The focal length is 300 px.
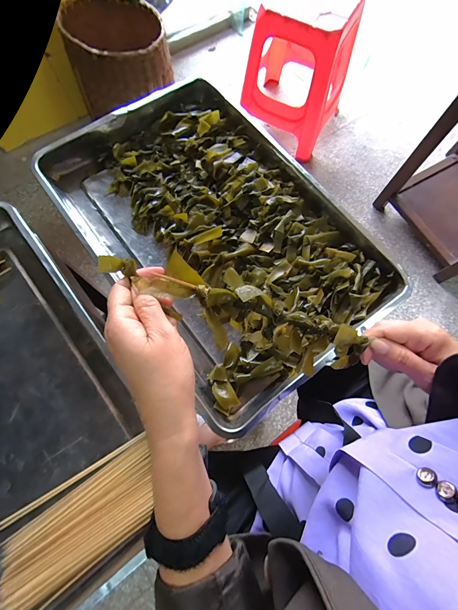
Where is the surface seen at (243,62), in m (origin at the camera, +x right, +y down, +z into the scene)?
(0.066, -1.133, 1.382)

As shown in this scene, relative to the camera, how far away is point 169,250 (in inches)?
21.06

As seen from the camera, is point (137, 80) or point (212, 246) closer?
point (212, 246)

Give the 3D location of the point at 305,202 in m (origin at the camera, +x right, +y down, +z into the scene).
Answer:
(0.140, -0.188, 0.541)

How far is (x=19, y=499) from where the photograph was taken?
1.373 feet

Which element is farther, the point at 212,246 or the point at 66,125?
the point at 66,125

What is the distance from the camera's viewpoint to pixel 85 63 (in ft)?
2.968

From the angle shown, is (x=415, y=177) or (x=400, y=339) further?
(x=415, y=177)

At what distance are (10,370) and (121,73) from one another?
3.095 ft

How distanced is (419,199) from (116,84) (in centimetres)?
110.3

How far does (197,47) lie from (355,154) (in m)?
1.063

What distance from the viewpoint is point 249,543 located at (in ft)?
1.111

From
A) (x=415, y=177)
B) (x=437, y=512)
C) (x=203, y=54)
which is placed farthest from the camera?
(x=203, y=54)

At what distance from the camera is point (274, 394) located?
424mm

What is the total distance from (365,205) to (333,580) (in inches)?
48.80

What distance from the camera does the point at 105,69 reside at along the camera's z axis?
2.977ft

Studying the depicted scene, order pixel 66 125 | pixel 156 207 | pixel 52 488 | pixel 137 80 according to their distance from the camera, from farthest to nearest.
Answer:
pixel 66 125 → pixel 137 80 → pixel 156 207 → pixel 52 488

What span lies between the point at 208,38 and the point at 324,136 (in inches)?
33.89

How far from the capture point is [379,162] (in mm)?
1230

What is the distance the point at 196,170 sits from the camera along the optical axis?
1.873 feet

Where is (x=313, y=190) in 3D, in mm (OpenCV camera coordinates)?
(152, -204, 529)

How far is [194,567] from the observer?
0.209m

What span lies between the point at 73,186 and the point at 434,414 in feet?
2.119
